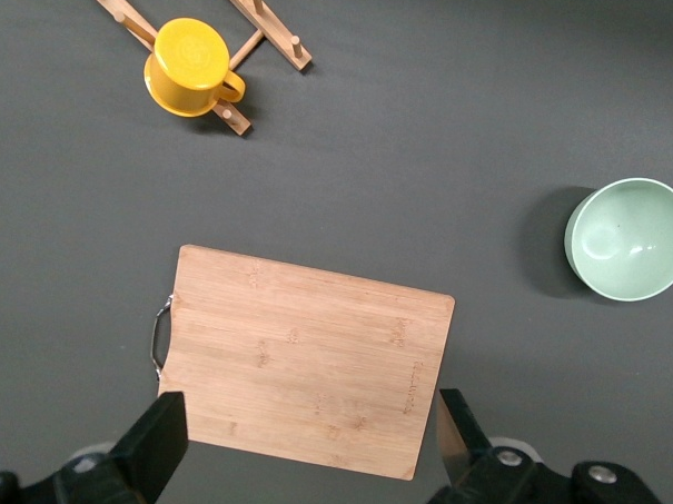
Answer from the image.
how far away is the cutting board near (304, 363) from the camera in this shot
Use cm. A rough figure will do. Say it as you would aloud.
fifty-three centimetres
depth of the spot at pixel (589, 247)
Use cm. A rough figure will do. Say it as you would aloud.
fifty-one centimetres
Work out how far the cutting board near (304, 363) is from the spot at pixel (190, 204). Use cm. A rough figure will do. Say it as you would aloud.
twenty-four centimetres
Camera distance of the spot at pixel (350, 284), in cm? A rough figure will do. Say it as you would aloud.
fifty-two centimetres
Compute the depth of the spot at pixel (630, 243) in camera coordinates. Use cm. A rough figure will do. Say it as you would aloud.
fifty-one centimetres
